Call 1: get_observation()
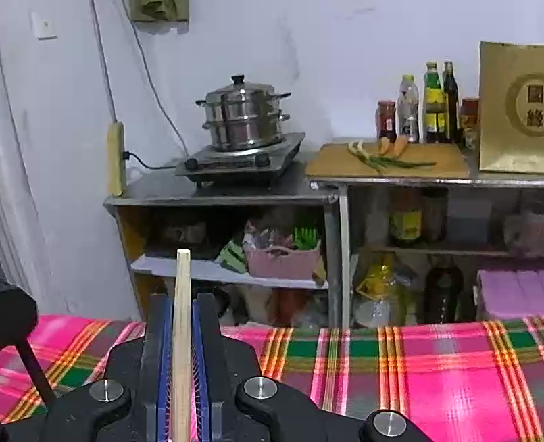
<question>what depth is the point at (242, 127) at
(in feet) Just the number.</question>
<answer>4.0</answer>
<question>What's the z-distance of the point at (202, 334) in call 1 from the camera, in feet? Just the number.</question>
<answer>0.3</answer>
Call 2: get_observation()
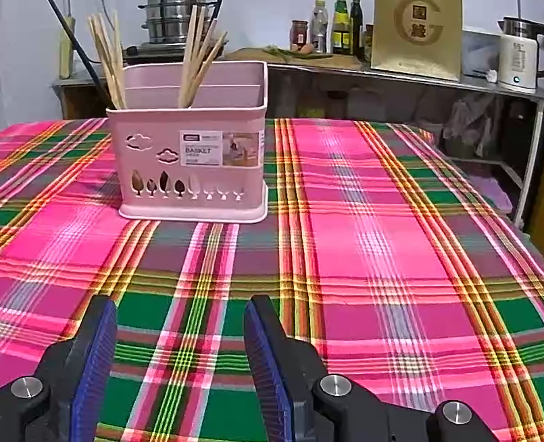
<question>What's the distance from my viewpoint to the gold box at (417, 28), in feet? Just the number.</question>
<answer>3.7</answer>
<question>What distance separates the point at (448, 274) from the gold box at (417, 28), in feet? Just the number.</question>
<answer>3.5</answer>
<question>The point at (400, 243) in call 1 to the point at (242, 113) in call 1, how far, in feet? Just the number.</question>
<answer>2.2</answer>
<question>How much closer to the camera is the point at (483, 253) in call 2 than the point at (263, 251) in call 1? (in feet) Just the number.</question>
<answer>2.8</answer>
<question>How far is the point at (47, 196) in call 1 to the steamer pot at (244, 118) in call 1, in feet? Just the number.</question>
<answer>2.0</answer>
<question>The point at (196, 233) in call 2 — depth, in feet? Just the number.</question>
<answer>1.2</answer>
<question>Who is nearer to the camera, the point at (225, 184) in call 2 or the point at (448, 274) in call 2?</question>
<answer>point at (448, 274) in call 2</answer>
